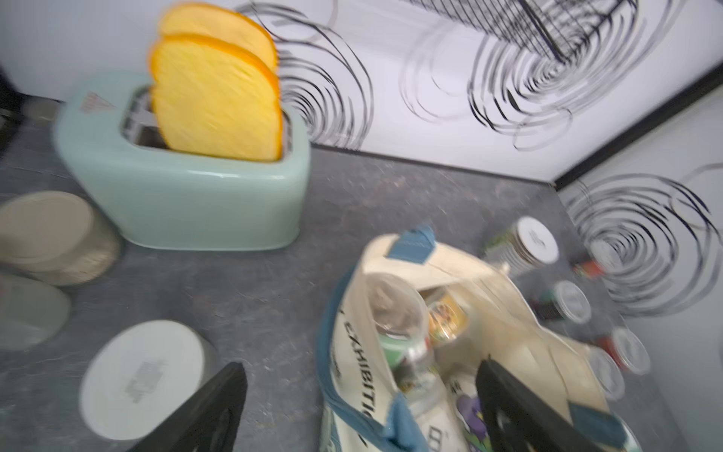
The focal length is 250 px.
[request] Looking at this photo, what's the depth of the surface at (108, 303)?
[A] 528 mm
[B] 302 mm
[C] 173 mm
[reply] B
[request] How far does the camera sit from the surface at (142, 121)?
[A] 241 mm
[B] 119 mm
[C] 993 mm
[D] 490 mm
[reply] A
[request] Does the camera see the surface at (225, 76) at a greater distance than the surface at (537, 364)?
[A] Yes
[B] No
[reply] B
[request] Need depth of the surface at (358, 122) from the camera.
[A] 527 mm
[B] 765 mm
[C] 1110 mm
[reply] A
